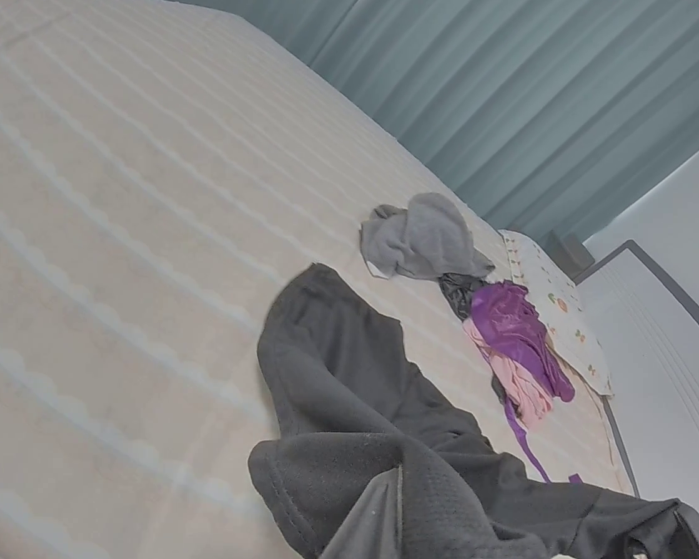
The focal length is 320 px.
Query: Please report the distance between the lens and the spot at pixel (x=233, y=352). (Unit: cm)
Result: 28.4 centimeters
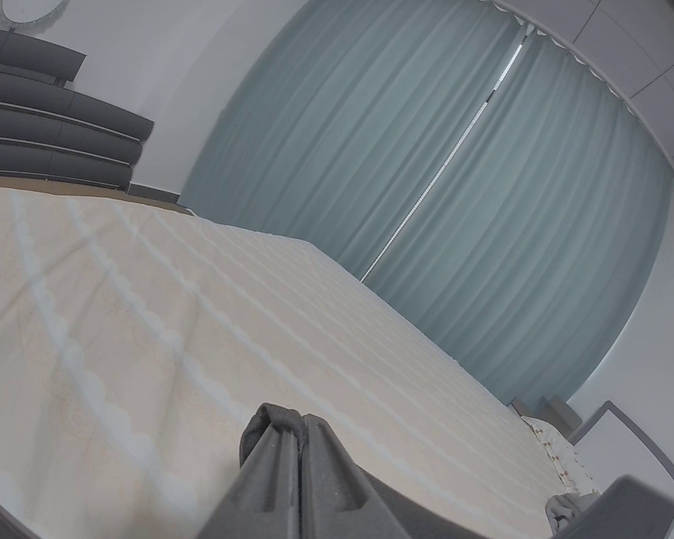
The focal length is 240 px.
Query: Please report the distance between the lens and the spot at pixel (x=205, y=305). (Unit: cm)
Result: 22.9 centimeters
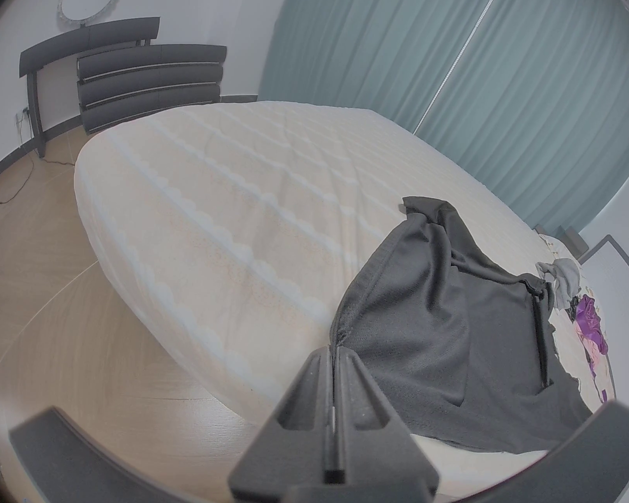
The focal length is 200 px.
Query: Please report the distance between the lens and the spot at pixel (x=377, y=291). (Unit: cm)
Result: 17.4 centimeters
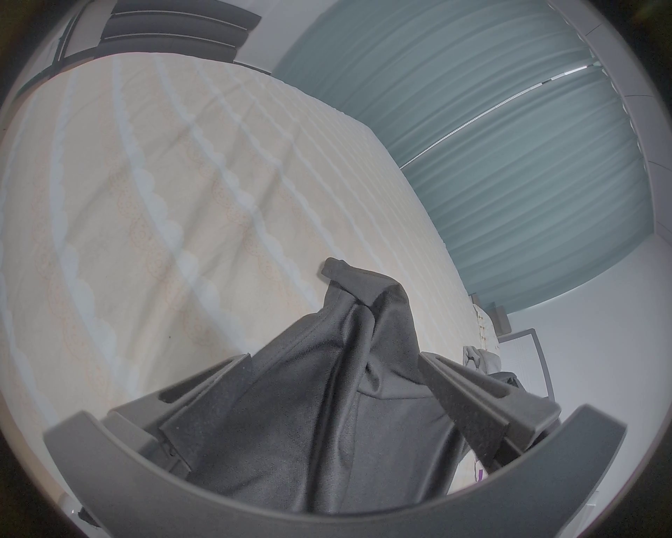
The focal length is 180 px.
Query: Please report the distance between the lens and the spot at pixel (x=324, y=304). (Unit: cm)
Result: 17.9 centimeters
